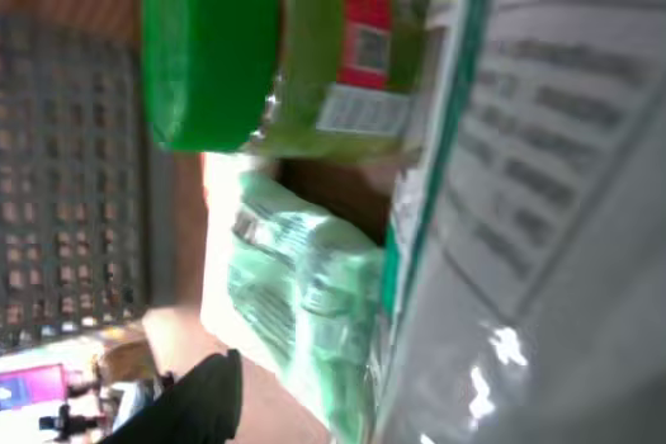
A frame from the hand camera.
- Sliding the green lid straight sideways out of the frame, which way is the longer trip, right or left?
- Right.
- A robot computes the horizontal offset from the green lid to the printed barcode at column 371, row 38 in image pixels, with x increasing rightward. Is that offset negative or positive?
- Positive.
